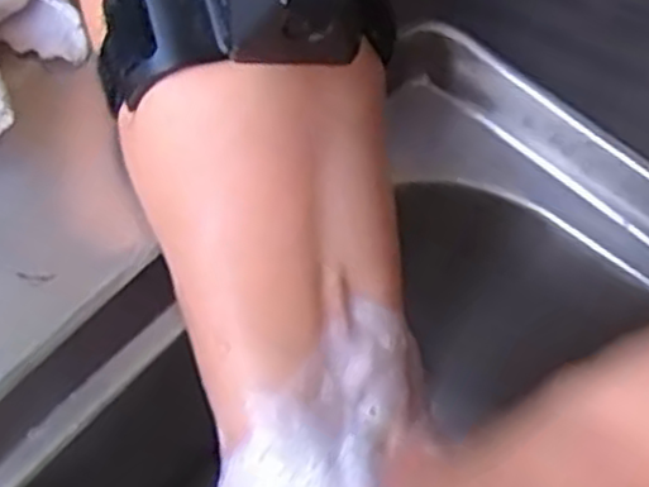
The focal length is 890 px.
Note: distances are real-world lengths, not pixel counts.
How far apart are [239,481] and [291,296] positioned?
1.91 inches

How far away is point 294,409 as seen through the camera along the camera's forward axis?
0.727 feet

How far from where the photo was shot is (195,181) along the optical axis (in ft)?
0.799

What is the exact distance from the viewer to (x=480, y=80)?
0.338 metres

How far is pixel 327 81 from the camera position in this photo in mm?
255

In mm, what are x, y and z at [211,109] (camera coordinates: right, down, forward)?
(-32, -37, 243)

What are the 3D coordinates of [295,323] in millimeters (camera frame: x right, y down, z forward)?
(-8, 21, 231)

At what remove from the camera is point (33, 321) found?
27.9 cm

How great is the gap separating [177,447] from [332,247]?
20.3cm

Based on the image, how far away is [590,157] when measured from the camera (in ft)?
1.085

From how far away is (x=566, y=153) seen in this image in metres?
0.333

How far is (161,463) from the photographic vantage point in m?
0.405

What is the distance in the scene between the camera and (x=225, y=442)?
0.229 metres

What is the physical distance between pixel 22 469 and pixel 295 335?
105 millimetres

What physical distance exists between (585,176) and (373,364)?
138mm

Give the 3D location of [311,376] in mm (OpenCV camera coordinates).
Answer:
(-4, 34, 227)
